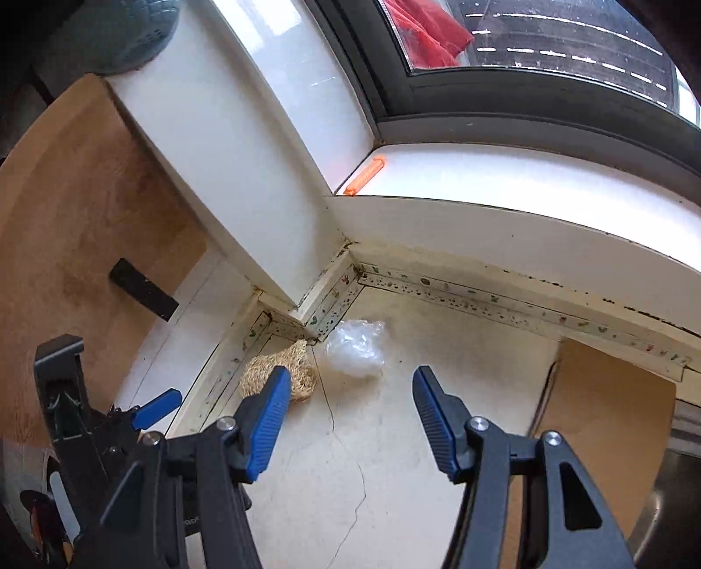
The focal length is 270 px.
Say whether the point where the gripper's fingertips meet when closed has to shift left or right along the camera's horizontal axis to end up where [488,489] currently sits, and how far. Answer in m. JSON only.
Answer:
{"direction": "right", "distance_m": 0.033}

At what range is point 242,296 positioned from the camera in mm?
331

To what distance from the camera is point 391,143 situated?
28.8 cm

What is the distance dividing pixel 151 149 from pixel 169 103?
3.8 centimetres

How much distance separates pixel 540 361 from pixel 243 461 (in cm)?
24.3

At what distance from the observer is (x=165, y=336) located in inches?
10.01

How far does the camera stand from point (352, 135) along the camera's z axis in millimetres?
265

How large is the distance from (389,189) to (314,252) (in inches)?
4.27

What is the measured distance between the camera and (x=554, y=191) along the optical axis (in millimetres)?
156

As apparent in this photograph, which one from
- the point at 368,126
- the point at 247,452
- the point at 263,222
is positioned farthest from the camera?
the point at 368,126

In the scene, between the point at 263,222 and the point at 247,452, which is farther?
the point at 263,222

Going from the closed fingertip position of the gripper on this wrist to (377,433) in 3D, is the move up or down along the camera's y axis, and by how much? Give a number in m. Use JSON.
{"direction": "down", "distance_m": 0.085}

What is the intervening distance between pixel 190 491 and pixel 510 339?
27.1 centimetres

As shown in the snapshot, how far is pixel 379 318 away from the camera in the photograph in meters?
0.295

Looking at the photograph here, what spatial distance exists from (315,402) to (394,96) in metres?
0.376

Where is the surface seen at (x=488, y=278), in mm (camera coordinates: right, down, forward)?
(127, -20, 227)

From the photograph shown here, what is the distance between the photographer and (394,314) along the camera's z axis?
0.950 feet

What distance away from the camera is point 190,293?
27.1cm

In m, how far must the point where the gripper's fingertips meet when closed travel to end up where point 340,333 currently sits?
0.111

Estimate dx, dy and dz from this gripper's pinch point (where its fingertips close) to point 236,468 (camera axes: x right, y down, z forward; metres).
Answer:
(-0.035, 0.013, -0.067)

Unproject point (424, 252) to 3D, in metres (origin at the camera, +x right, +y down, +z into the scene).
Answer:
(0.074, -0.049, 0.264)

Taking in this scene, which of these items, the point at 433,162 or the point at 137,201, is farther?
the point at 433,162

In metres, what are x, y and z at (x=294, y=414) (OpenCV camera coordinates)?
(-0.062, 0.122, 0.266)

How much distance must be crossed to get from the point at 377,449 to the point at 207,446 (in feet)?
0.614

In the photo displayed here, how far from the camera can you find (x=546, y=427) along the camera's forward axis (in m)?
0.156

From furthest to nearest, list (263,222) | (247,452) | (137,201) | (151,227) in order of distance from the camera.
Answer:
(263,222) > (151,227) > (137,201) > (247,452)

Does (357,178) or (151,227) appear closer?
(151,227)
